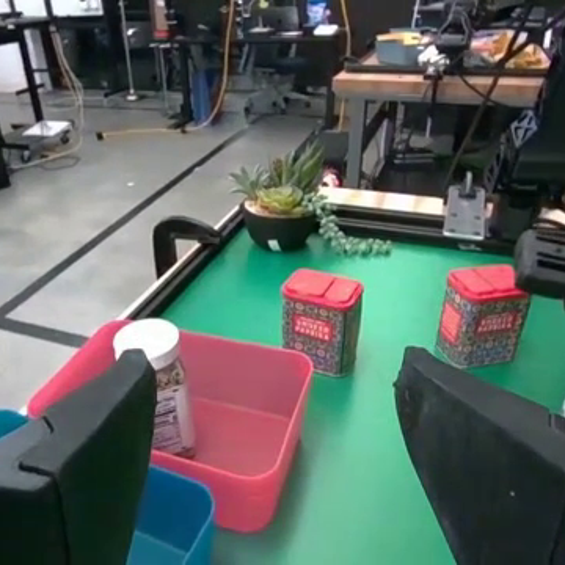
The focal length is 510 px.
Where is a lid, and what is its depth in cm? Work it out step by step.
Location: (151, 335)
Endpoints: (113, 344), (179, 344)
Size in pixels = 179 - 113 = 66 px
Actual size ≈ 4.8 cm
Distance = focal length × actual size / size in pixels = 510 × 4.8 / 66 = 37.1 cm
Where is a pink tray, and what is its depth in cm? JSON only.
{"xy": [248, 379], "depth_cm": 43.8}
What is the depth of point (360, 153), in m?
2.101
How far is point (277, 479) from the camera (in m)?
0.321
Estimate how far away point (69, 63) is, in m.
5.346
